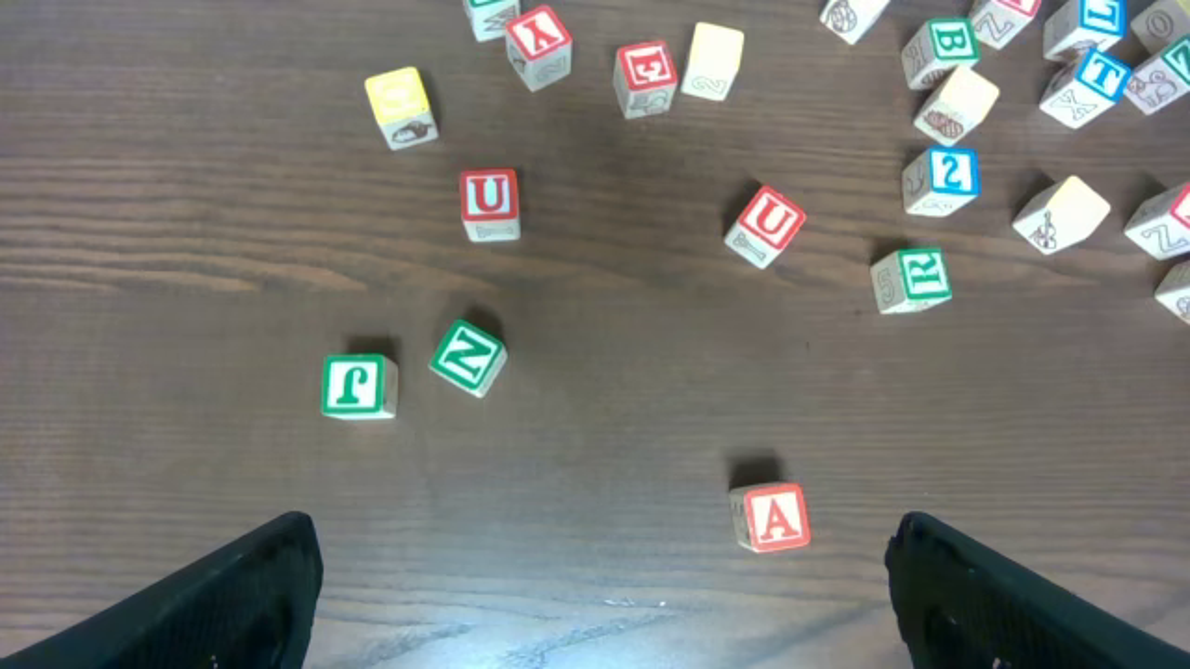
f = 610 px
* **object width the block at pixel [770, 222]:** 3.0 cm
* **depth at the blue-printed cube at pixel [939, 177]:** 35.1 cm
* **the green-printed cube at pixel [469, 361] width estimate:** 3.3 cm
